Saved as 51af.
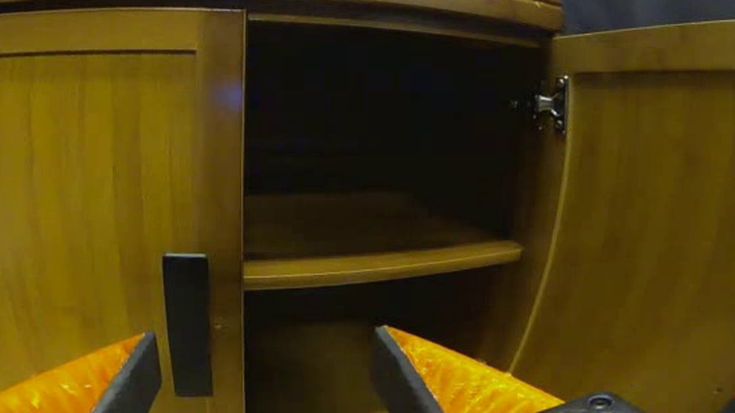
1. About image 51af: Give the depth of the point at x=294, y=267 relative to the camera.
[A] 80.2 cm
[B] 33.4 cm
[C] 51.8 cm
B
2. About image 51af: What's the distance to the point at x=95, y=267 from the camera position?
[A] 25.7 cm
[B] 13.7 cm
A
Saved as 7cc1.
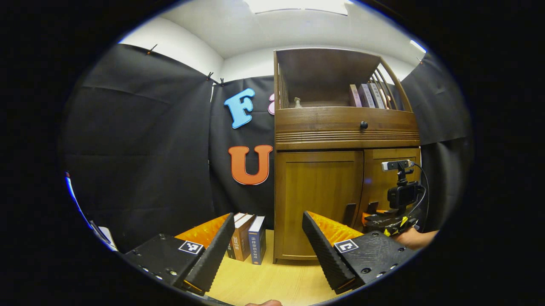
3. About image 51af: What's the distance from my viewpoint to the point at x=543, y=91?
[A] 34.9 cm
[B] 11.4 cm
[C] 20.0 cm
A
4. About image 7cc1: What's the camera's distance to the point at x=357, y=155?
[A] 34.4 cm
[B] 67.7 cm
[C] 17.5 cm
A
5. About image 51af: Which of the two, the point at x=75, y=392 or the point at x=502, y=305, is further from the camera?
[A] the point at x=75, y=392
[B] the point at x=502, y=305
B
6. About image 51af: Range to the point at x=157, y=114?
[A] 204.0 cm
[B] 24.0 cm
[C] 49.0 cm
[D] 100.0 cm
B
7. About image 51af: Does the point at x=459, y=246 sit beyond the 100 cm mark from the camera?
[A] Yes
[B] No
B
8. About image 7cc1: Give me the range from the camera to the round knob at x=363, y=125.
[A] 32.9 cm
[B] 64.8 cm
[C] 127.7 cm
A
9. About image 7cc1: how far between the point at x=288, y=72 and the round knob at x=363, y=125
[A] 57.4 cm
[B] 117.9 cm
A
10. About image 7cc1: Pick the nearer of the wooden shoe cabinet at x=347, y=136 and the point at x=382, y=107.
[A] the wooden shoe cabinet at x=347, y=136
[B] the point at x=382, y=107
A
